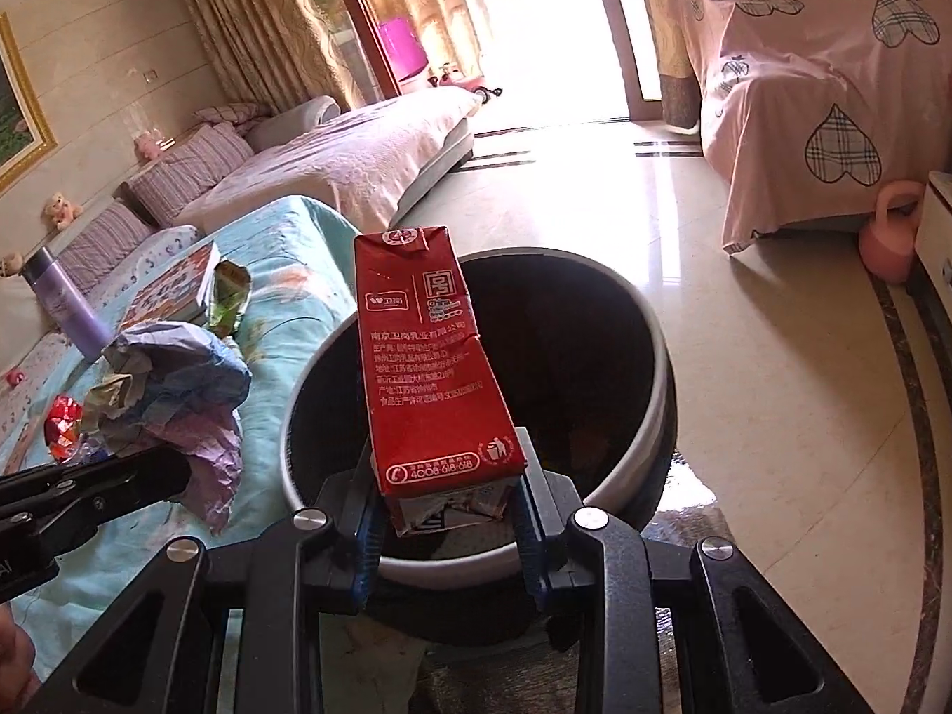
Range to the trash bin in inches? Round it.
The trash bin sits 11 inches from the camera.
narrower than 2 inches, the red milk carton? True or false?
True.
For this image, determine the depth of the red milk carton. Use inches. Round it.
Along the camera's viewing axis, the red milk carton is 4 inches out.
